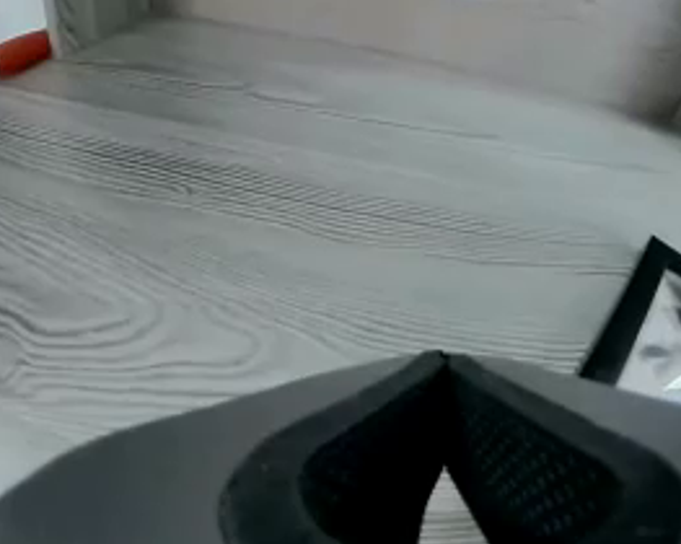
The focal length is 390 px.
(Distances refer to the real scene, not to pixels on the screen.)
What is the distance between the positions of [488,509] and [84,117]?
0.932ft

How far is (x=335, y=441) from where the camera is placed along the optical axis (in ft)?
0.252

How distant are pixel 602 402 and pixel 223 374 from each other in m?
0.118

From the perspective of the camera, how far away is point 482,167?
0.765ft

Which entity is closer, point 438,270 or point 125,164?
point 438,270

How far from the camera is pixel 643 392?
0.131m

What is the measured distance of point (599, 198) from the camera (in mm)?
223

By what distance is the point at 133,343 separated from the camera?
0.147m

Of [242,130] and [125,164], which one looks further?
[242,130]

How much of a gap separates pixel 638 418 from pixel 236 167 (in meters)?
0.206

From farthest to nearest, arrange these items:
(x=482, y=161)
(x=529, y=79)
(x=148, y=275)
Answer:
(x=529, y=79) → (x=482, y=161) → (x=148, y=275)

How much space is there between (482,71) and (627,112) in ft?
0.591

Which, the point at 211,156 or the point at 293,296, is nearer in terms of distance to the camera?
the point at 293,296

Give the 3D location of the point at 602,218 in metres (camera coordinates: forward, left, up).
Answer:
(0.210, -0.163, 0.027)

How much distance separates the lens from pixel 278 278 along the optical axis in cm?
17.0

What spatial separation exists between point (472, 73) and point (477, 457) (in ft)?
1.147

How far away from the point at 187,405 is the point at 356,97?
230 mm

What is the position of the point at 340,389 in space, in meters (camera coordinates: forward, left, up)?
(0.098, 0.000, -0.028)

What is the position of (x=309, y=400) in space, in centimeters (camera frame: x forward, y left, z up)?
(9.3, 0.7, -2.9)

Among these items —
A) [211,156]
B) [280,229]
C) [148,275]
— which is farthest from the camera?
[211,156]

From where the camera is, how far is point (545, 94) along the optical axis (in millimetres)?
326

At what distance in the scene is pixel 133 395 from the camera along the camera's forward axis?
0.446ft

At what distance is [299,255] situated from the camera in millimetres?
179
